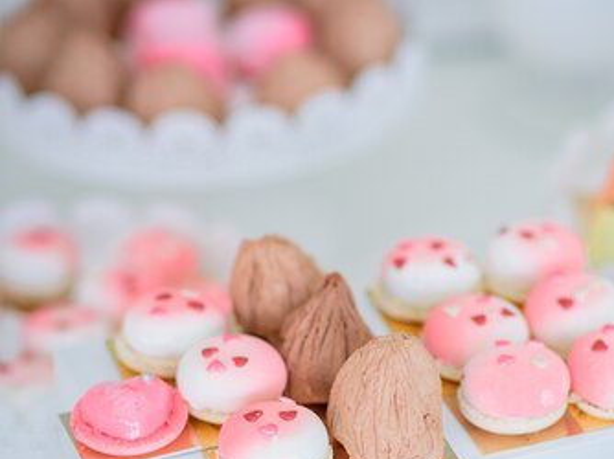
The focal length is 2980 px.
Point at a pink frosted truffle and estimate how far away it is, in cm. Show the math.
Location: (129, 417)
Endpoints: (70, 423), (186, 410)
Size in the image = √((186 - 70)² + (423 - 410)²) = 117 px
True size ≈ 4.4 cm
Depth = focal length · true size / size in the image = 2980 · 4.4 / 117 = 112.1 cm
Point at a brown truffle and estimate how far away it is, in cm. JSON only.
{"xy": [388, 408], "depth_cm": 108.5}
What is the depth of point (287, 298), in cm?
117.8
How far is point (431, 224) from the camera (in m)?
1.56
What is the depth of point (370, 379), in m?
1.09
